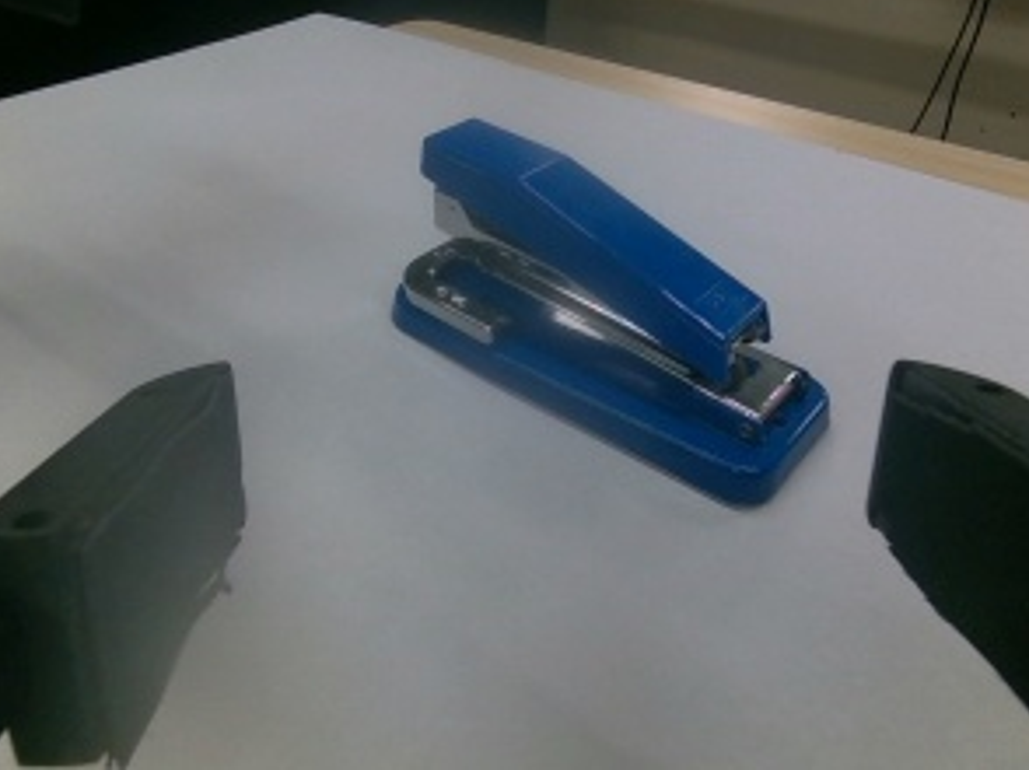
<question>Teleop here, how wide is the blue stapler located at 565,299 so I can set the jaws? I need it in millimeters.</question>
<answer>58mm</answer>
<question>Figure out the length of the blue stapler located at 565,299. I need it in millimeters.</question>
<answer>130mm</answer>
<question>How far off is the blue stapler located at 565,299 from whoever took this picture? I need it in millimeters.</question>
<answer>217mm</answer>
